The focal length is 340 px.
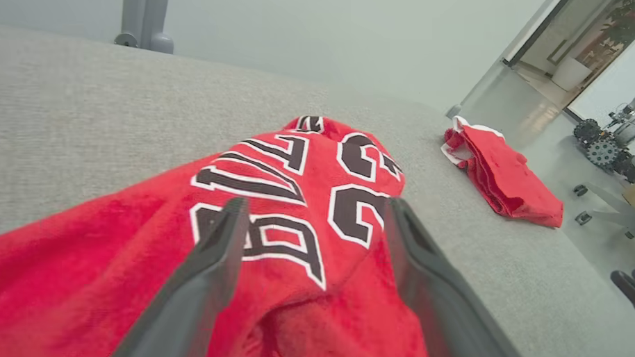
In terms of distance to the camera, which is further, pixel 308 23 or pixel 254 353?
pixel 308 23

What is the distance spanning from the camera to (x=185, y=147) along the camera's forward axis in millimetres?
230

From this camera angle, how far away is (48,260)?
129 mm

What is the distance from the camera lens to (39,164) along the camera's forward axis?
0.174 m

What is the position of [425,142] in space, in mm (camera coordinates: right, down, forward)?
(139, -47, 444)

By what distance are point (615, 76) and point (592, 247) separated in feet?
7.464

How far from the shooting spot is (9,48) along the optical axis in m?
0.222

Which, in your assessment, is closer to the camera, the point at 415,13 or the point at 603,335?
the point at 603,335

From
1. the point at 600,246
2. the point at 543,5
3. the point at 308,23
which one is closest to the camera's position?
the point at 308,23

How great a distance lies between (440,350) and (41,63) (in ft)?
0.957

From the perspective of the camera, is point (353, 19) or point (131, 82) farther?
point (353, 19)

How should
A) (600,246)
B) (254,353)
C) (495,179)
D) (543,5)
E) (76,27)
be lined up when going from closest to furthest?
1. (254,353)
2. (495,179)
3. (76,27)
4. (543,5)
5. (600,246)

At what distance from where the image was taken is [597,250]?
54.74 inches

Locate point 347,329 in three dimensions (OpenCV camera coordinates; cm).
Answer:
(1.3, 6.7, 14.9)

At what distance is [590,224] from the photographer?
61.44 inches

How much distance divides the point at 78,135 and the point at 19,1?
1.376ft

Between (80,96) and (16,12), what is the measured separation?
0.384 metres

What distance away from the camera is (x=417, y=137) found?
17.30 inches

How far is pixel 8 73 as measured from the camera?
0.206 m

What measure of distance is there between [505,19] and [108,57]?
3.042 ft

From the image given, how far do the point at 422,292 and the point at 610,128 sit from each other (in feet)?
10.432

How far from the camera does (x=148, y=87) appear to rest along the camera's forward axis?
259 millimetres

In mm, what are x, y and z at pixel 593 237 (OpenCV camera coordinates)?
(1192, 256, 1459)
